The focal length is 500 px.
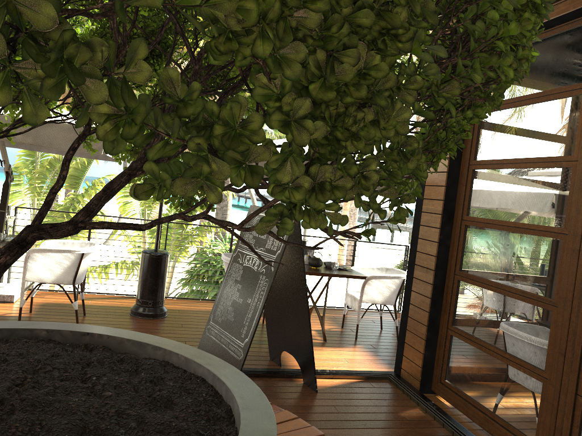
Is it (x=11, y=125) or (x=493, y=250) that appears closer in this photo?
(x=11, y=125)

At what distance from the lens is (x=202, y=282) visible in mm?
11226

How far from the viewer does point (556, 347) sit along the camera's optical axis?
3.04 metres

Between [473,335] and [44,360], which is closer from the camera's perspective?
[44,360]

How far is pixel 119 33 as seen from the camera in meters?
1.36

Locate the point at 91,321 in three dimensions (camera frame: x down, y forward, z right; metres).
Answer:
(1.15, 5.12, -2.03)

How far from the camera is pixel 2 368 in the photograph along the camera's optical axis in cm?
166

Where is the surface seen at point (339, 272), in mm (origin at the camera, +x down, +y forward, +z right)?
(695, 5431, 524)

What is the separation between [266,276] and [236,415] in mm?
2160

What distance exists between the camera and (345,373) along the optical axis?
4.41m

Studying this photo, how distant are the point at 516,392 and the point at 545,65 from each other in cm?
221

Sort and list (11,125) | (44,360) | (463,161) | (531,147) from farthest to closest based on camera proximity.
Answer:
(463,161) > (531,147) > (11,125) > (44,360)

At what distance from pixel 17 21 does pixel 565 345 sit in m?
3.35

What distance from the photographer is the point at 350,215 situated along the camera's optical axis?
24268 mm

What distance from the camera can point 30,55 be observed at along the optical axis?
294 millimetres

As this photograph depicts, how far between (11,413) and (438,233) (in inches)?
136

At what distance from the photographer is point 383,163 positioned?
1254mm

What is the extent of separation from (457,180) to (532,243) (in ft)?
3.21

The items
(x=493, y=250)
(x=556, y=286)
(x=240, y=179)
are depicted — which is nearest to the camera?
(x=240, y=179)

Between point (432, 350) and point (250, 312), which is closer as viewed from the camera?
point (250, 312)

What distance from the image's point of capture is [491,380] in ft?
11.8

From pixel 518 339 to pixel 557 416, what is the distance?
537 mm

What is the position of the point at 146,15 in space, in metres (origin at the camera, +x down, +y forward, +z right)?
(-0.82, 2.15, -0.61)
